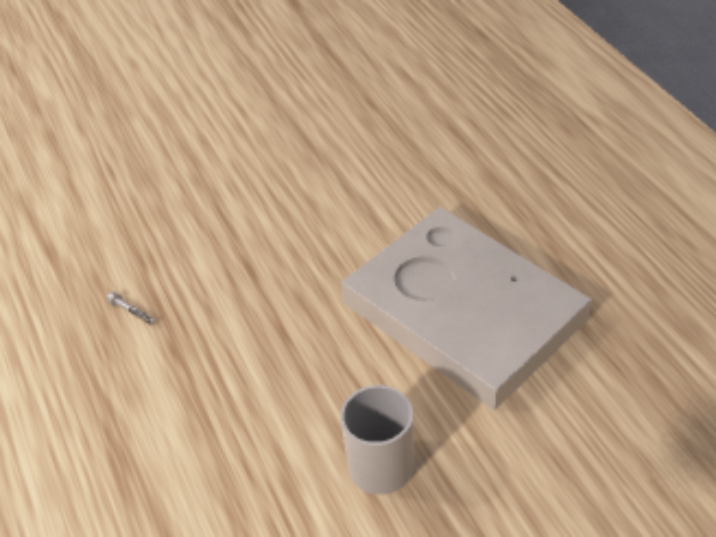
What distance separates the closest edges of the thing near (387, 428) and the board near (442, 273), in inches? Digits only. 2
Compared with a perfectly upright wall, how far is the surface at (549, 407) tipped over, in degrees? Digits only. 90
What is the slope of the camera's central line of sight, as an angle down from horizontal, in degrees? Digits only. 46
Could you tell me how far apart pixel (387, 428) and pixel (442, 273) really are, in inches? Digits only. 4
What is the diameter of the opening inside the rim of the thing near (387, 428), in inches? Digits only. 1
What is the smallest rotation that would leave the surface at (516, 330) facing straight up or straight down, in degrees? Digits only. 0
